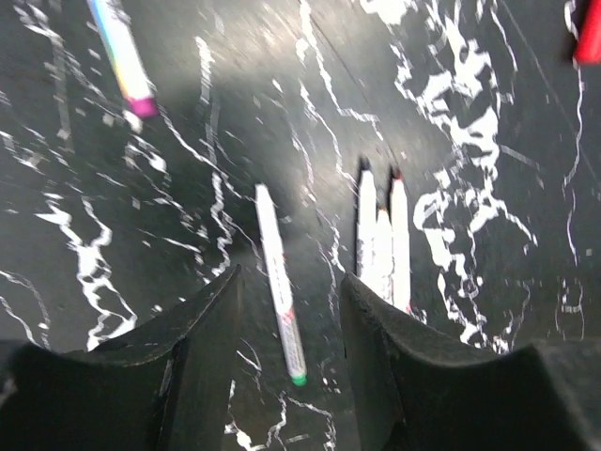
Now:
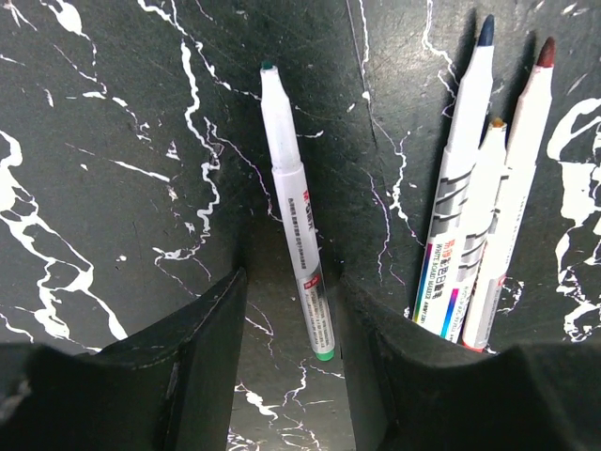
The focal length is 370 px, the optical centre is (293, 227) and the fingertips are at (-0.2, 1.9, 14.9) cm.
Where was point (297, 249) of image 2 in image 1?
[278, 291]
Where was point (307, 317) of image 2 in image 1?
[285, 344]
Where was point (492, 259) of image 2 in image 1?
[399, 293]
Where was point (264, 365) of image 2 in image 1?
[252, 401]
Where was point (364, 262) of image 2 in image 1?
[320, 302]
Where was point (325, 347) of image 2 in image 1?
[300, 371]
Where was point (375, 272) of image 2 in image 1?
[327, 308]
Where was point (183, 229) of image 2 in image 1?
[201, 283]
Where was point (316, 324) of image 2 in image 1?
[292, 350]
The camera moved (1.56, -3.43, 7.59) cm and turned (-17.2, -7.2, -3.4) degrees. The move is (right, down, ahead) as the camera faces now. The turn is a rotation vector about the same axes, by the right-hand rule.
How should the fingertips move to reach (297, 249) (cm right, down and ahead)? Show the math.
In image 1: (278, 291)
Lens distortion: small
With the camera's turn undone = (278, 291) rotated by (17.2, 7.2, 3.4) degrees = (324, 179)
Parallax in y = 179 − 249 = -70 px
Pixels from centre = 179 − 227 = -48 px
Depth = (focal length × move down − pixels from centre × move ahead) ÷ parallax = (370 × (-3.43) − (-48) × 7.59) ÷ (-70) = (-1269.1 − (-364.32)) ÷ (-70) = -904.78 ÷ (-70) = 12.9 cm
Right of the camera = (x − centre x) × depth ÷ focal length = (297 − 293) × 12.9 ÷ 370 = 0.1 cm
Down from the camera = (y − centre y) × depth ÷ focal length = (249 − 227) × 12.9 ÷ 370 = 0.8 cm
From the fingertips = (right, down, depth) − fingertips = (0.1, 0.8, 12.9) − (-0.2, 1.9, 14.9) = (0.3, -1.1, -2.0) cm
Between the fingers? no
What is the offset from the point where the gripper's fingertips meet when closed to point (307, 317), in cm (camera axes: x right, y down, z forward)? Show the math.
In image 1: (285, 344)
Lens distortion: small
With the camera's turn undone = (285, 344) rotated by (17.2, 7.2, 3.4) degrees = (328, 230)
Parallax in y = 230 − 317 = -87 px
Pixels from centre = 230 − 227 = 3 px
Depth = (focal length × move down − pixels from centre × move ahead) ÷ parallax = (370 × (-3.43) − 3 × 7.59) ÷ (-87) = (-1269.1 − 22.77) ÷ (-87) = -1291.87 ÷ (-87) = 14.8 cm
Right of the camera = (x − centre x) × depth ÷ focal length = (307 − 293) × 14.8 ÷ 370 = 0.6 cm
Down from the camera = (y − centre y) × depth ÷ focal length = (317 − 227) × 14.8 ÷ 370 = 3.6 cm
From the fingertips = (right, down, depth) − fingertips = (0.6, 3.6, 14.8) − (-0.2, 1.9, 14.9) = (0.8, 1.7, -0.1) cm
Between the fingers? yes
